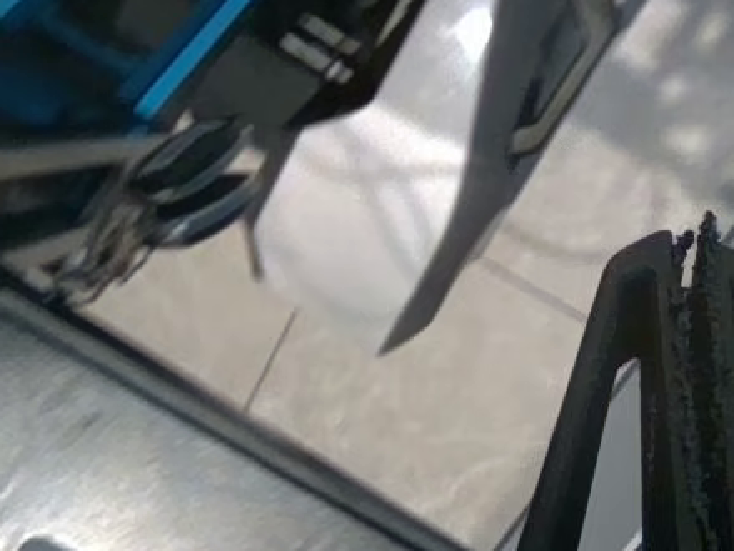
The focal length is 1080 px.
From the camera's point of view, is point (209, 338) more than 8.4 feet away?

No

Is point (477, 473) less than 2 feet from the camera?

No

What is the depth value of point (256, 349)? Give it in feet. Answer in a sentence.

The depth at point (256, 349) is 4.2 feet.

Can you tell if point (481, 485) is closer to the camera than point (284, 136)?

No

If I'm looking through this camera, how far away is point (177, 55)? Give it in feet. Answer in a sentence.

Judging by eye, point (177, 55) is 2.5 feet from the camera.

